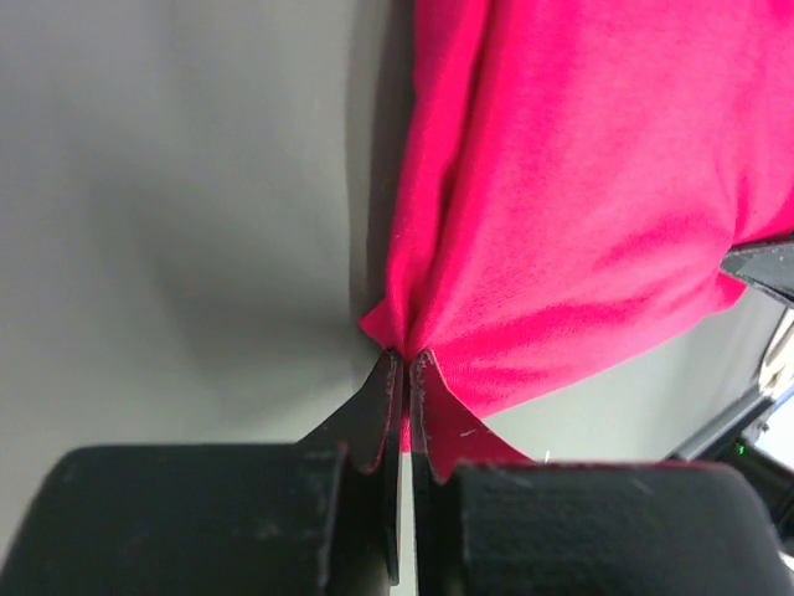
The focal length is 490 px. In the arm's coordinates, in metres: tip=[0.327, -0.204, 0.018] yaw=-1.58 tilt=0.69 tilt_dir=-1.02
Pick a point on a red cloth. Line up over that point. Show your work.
Red cloth: at (599, 143)
Where the gripper would land: (391, 347)
Gap right in the picture ≈ 0.069 m
Gap up in the picture ≈ 0.057 m
Picture right, in the arm's axes = (cos(yaw), sin(yaw)) = (cos(-1.58), sin(-1.58)) = (-0.009, -1.000)
Picture up, in the arm's axes = (-sin(yaw), cos(yaw)) = (1.000, -0.009)
Move = gap right × picture right + gap up × picture up = 0.069 × (-0.009, -1.000) + 0.057 × (1.000, -0.009) = (0.056, -0.070) m
Goal = tip + move = (0.327, -0.204) + (0.056, -0.070) = (0.383, -0.274) m
Length of the move = √(0.056² + (-0.070)²) = 0.090 m
Lined up before the move (within 0.02 m)? 0.090 ≥ 0.02, so no
